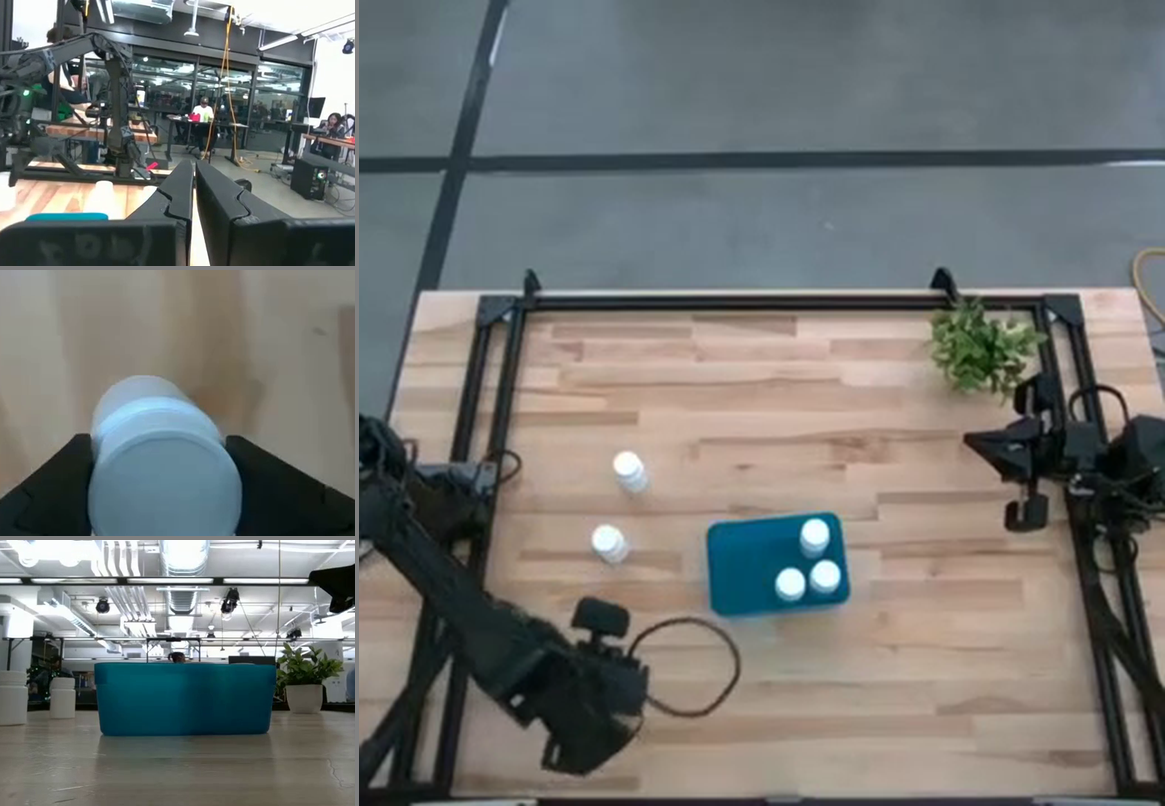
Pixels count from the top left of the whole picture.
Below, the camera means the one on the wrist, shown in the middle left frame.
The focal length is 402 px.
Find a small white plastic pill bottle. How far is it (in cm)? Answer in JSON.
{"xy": [163, 490], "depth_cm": 8.7}
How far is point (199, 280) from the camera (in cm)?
16.6
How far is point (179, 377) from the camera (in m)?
0.171
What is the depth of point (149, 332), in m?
0.168
